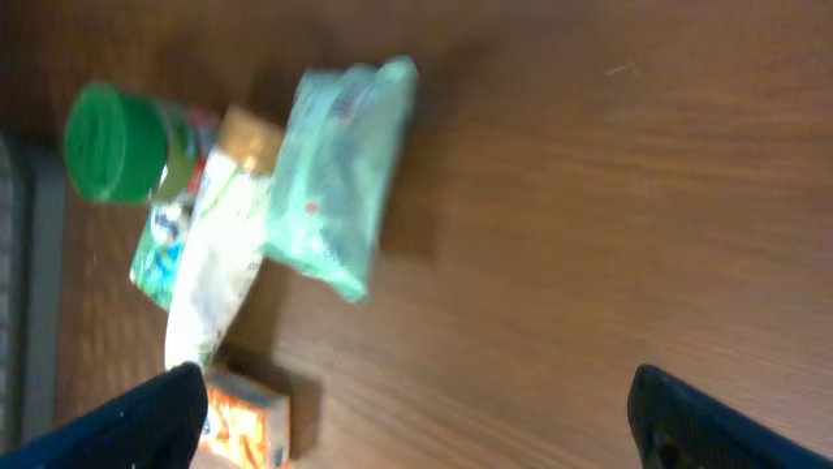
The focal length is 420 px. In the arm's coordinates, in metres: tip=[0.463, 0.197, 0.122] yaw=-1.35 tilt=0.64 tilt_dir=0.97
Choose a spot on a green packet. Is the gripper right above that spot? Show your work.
Green packet: at (154, 267)
Where the gripper would land: (532, 309)
Offset right in the picture ≈ -0.261 m
Offset up in the picture ≈ 0.014 m
Picture right, in the arm's axes = (cos(yaw), sin(yaw)) = (cos(-1.35), sin(-1.35)) = (0.219, -0.976)
Picture up, in the arm's axes = (-sin(yaw), cos(yaw)) = (0.976, 0.219)
Move = offset right × picture right + offset up × picture up = -0.261 × (0.219, -0.976) + 0.014 × (0.976, 0.219) = (-0.043, 0.258) m
Target = tip + move = (0.463, 0.197) + (-0.043, 0.258) = (0.420, 0.455) m
Distance to move = √((-0.043)² + 0.258²) = 0.262 m
Lined up (within 0.02 m)? 0.262 ≥ 0.02, so no
